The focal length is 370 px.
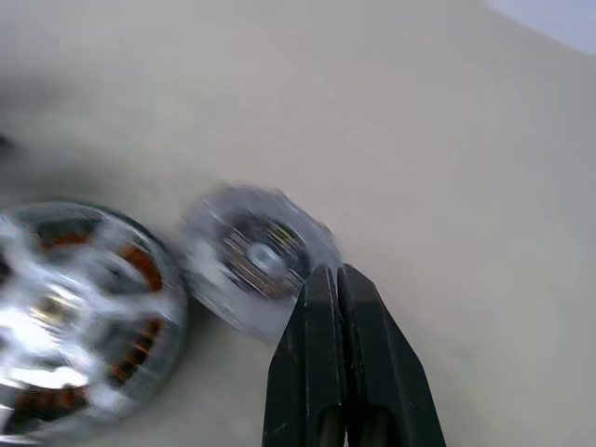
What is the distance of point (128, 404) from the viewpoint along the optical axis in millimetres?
122

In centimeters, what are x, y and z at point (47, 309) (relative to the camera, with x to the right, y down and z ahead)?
(-8.6, 3.0, 12.6)

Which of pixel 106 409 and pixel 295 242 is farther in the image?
pixel 295 242

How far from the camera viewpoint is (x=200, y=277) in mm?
145

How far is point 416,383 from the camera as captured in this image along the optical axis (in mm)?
63

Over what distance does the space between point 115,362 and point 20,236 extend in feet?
0.194

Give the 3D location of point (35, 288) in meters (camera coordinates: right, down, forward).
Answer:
(-0.091, 0.023, 0.127)

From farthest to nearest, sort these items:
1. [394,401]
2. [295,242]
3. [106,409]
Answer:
[295,242] > [106,409] > [394,401]

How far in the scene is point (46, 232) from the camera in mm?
138

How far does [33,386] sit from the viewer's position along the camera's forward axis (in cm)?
11.8

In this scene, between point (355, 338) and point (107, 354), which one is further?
point (107, 354)

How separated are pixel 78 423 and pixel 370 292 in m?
0.106

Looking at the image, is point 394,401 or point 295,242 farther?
point 295,242

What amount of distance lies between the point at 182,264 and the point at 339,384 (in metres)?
0.103

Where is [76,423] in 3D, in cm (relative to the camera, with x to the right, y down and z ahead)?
(-7.0, 6.5, 11.6)

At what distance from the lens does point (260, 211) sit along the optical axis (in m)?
0.157

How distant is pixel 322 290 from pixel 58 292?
0.334 feet

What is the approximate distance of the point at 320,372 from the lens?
2.45 inches

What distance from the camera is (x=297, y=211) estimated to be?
15.9cm

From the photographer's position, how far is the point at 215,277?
0.144 meters

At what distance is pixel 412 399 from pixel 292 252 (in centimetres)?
9.4

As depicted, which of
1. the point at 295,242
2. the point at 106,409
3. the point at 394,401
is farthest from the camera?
the point at 295,242
